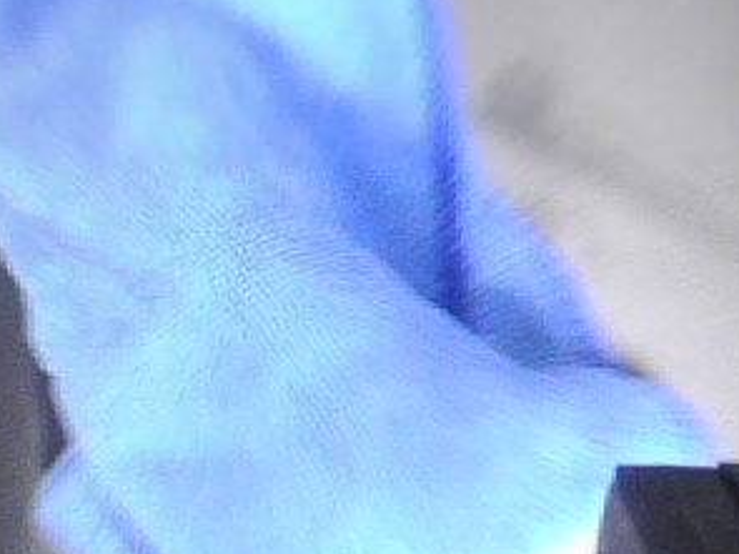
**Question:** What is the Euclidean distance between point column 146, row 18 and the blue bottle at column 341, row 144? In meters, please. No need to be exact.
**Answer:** Blue bottle not found.

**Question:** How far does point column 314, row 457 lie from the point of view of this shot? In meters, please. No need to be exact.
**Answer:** 0.23

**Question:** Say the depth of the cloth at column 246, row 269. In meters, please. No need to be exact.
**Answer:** 0.22

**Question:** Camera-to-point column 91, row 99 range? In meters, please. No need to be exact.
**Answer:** 0.22

